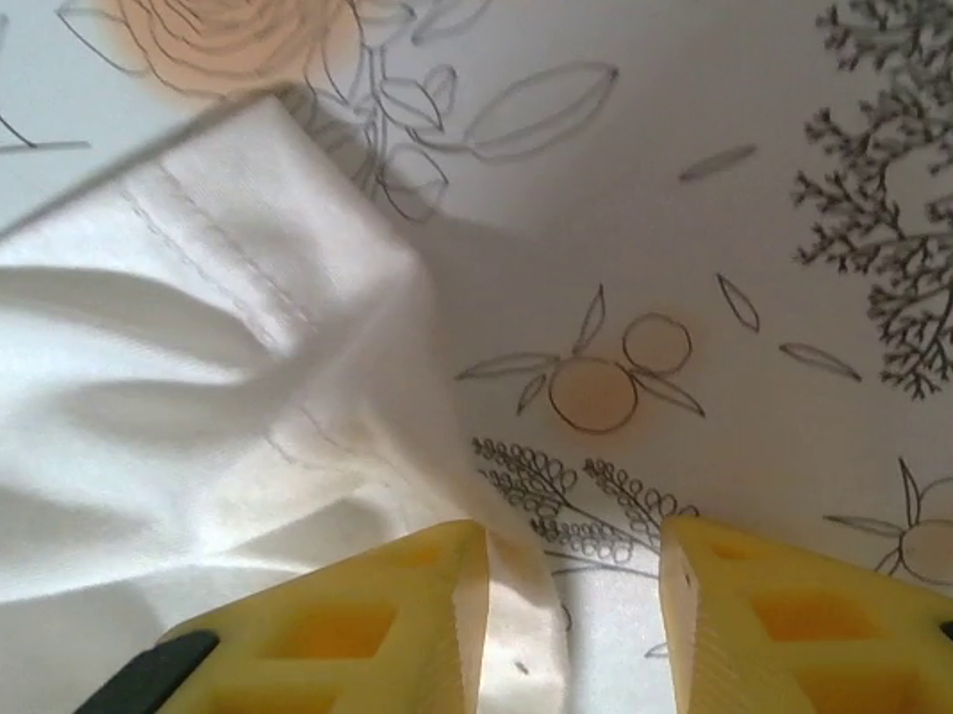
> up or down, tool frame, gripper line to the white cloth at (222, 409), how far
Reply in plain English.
The vertical component of the white cloth's offset from the gripper axis, in the wrist image, is 10 mm up.
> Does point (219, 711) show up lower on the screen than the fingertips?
Yes.
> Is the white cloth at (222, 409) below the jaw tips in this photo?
No.
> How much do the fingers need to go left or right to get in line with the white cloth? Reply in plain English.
The TCP must translate sideways to align with the white cloth, by 53 mm left.
